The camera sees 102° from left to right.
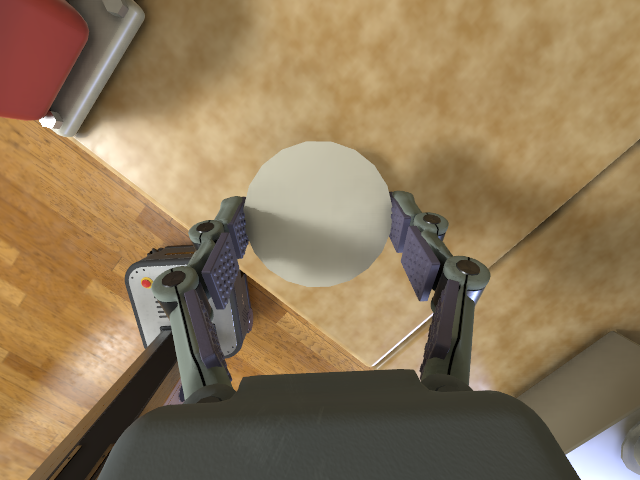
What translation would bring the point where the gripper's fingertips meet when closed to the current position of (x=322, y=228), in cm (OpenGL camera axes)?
(0.2, -0.4, 0.0)

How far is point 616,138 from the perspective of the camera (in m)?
0.229

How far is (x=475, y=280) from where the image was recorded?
0.087 metres

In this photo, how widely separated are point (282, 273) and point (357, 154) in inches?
2.98

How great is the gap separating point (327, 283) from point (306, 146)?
0.075m

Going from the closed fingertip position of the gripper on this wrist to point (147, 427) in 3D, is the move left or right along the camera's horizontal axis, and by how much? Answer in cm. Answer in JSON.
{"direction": "left", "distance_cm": 2.8}

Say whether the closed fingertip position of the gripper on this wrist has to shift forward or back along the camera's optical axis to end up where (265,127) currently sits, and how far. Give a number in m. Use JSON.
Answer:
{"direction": "forward", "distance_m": 0.081}

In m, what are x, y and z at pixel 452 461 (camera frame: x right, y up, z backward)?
(0.020, -0.033, -0.039)

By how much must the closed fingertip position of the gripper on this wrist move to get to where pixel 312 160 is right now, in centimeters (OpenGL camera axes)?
(-0.3, 3.0, 1.1)

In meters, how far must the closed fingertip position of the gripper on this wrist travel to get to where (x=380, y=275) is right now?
0.147

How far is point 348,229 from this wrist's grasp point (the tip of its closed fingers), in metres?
0.017

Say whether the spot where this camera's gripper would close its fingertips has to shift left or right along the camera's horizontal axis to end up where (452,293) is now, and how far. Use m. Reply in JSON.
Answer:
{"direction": "right", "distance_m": 0.044}

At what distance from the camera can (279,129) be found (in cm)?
22.2

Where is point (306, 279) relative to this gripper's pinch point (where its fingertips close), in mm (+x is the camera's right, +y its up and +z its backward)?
(-7, -32, -8)

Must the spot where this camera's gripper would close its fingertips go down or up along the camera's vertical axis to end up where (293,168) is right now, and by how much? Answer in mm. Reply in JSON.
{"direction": "up", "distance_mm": 26}

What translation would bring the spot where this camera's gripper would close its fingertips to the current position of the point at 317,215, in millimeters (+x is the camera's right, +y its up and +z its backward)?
(-1, 3, 2)

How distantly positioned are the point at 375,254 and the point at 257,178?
0.248 ft

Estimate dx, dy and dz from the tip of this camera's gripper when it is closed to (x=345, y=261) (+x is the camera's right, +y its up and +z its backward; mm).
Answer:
(15, -22, -6)

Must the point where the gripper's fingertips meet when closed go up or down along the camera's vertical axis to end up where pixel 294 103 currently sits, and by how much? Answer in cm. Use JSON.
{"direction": "up", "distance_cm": 10.5}

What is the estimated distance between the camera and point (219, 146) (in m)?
0.225
